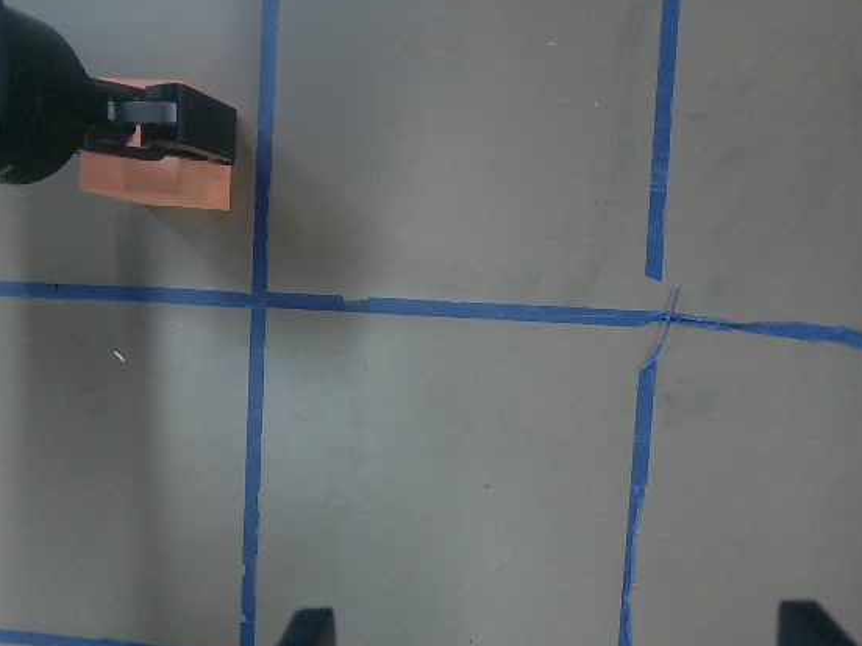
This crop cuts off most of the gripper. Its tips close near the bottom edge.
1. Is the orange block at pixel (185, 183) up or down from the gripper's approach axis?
up
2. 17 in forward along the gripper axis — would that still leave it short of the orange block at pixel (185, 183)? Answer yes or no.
no
